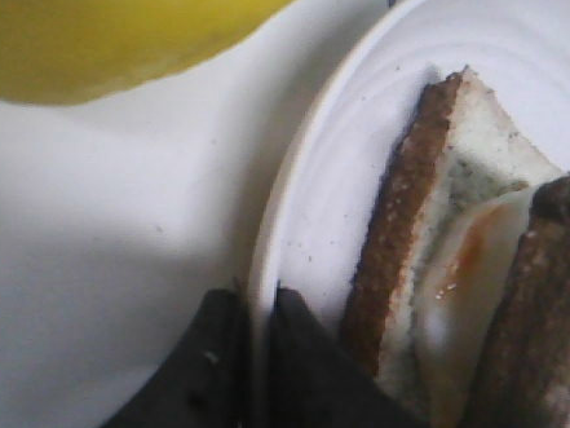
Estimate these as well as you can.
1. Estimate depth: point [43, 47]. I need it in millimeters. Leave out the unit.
75
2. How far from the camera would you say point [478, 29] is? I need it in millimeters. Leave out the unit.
182
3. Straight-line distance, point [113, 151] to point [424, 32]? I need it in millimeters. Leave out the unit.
93
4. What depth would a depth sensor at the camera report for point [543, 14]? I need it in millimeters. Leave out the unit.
188
